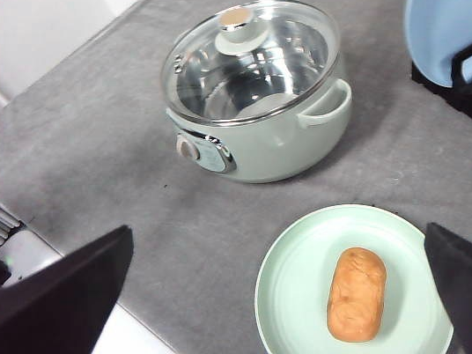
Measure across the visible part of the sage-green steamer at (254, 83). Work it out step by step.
Actual span ≈ 22.2 cm
Edge pixels: (237, 6), (277, 180)
Span in pixels = √((277 - 237)² + (180 - 6)²) = 179 px
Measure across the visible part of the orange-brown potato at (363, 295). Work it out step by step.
Actual span ≈ 5.0 cm
Edge pixels: (330, 290), (383, 299)
Span in pixels = √((383 - 330)² + (299 - 290)²) = 54 px
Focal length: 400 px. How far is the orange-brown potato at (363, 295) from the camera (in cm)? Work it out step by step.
Depth = focal length × actual span / span in pixels = 400 × 5.0 / 54 = 37.0 cm
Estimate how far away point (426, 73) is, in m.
0.536
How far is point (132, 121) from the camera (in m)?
0.701
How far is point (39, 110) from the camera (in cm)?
78.8
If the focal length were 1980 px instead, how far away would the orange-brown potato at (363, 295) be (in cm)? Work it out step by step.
Depth = focal length × actual span / span in pixels = 1980 × 5.0 / 54 = 183.3 cm
